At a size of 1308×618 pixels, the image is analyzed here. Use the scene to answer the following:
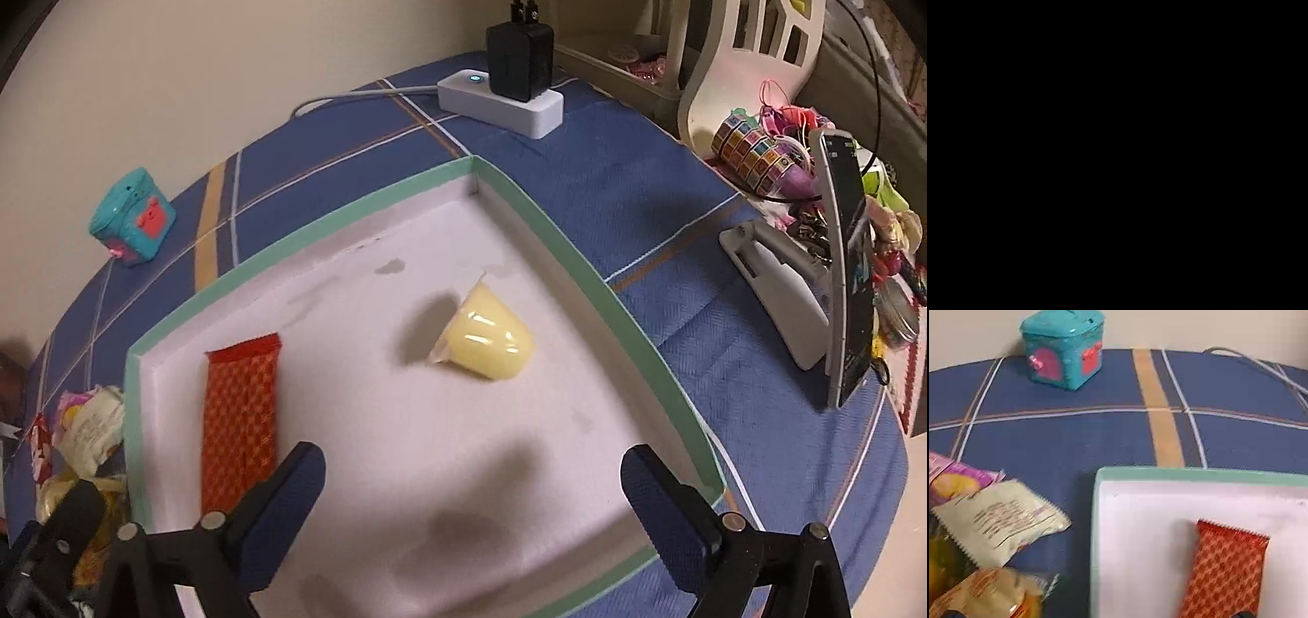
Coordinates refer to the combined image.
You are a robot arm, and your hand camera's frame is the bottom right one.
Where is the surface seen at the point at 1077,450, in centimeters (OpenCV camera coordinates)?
(-3.8, -1.3, 29.0)

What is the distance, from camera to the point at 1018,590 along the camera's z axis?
126 millimetres

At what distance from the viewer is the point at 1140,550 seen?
0.221 m

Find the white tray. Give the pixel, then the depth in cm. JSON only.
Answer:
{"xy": [1197, 475], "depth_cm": 24.6}

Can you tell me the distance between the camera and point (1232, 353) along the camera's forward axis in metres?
0.458

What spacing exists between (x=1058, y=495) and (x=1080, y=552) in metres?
0.057

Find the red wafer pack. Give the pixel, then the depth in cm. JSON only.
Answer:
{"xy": [1218, 607], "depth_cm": 18.2}

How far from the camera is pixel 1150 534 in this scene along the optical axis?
23.0 centimetres

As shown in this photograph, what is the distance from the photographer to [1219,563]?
0.666 ft

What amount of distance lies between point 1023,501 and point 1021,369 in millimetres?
249

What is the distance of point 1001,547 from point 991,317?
35.6 cm

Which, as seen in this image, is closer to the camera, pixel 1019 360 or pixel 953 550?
pixel 953 550

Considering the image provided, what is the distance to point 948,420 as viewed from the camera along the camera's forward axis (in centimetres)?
32.6

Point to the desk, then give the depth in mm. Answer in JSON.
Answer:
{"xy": [1048, 433], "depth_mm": 307}

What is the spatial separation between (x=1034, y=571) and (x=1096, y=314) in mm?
288

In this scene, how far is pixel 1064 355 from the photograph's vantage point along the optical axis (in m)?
0.325

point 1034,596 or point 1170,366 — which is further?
point 1170,366

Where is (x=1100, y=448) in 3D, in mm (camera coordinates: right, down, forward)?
(-17, -15, 293)

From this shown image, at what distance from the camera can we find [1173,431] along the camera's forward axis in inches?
12.39
